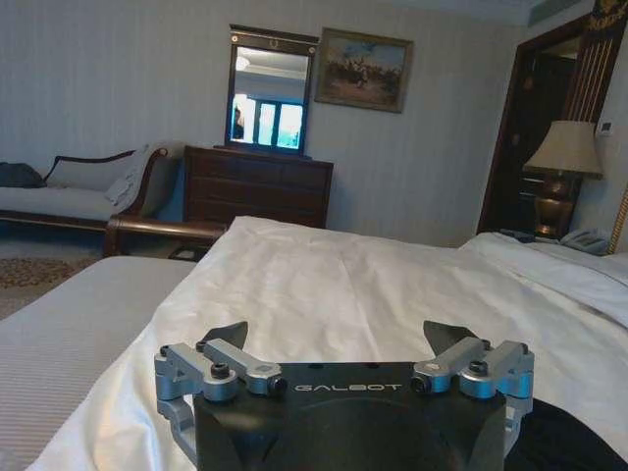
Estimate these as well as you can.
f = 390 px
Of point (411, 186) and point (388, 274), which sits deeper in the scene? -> Point (411, 186)
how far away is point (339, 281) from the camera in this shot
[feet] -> 3.2 ft
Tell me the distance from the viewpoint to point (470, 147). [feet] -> 11.7 ft
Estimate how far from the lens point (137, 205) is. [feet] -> 9.0 ft
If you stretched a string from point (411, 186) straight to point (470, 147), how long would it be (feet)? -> 2.1 ft
